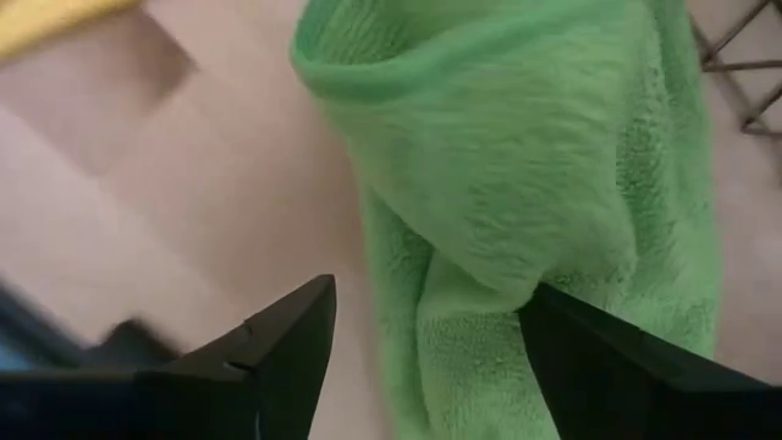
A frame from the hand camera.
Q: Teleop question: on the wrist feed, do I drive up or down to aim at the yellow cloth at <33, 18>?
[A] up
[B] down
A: A
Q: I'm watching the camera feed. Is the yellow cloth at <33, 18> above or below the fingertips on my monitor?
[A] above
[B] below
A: A
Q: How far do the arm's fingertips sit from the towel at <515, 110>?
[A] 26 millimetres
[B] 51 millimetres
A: B
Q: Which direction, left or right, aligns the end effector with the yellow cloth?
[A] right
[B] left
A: B
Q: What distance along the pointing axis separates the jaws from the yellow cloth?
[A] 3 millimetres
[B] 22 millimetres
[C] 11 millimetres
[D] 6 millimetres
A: B
